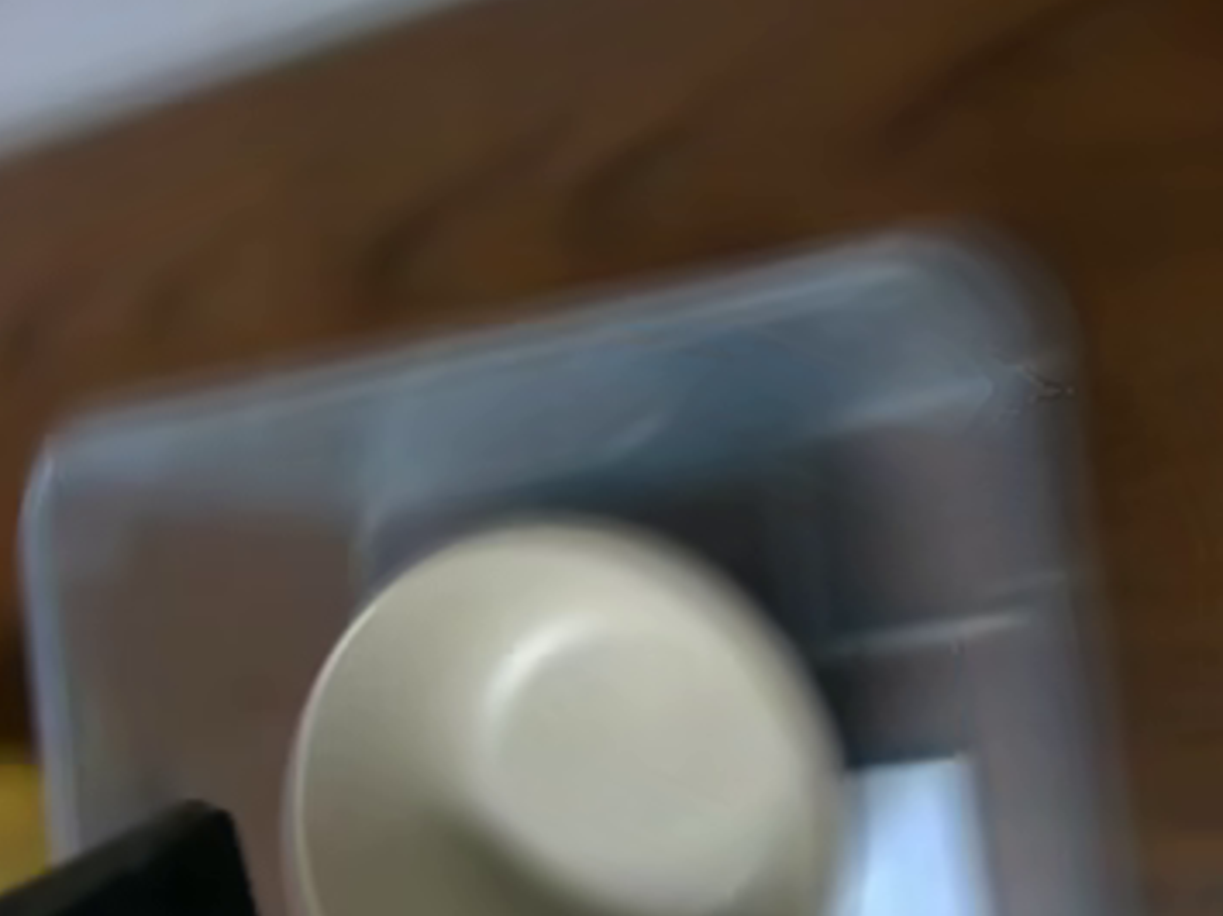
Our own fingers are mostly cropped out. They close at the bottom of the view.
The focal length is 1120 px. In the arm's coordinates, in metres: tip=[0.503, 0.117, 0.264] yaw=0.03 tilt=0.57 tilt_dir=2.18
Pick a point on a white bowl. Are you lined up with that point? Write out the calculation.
White bowl: pixel (563, 814)
Spot straight below the gripper: (1013, 644)
Offset right in the picture ≈ -0.149 m
Offset up in the picture ≈ -0.062 m
Picture right, in the arm's axes = (cos(yaw), sin(yaw)) = (cos(0.03), sin(0.03)) = (1.000, 0.030)
Picture up, in the arm's axes = (-sin(yaw), cos(yaw)) = (-0.030, 1.000)
Move = offset right × picture right + offset up × picture up = -0.149 × (1.000, 0.030) + (-0.062) × (-0.030, 1.000) = (-0.147, -0.066) m
Target = tip + move = (0.503, 0.117) + (-0.147, -0.066) = (0.356, 0.051) m
Length of the move = √((-0.147)² + (-0.066)²) = 0.161 m
Lined up (within 0.02 m)? 0.161 ≥ 0.02, so no
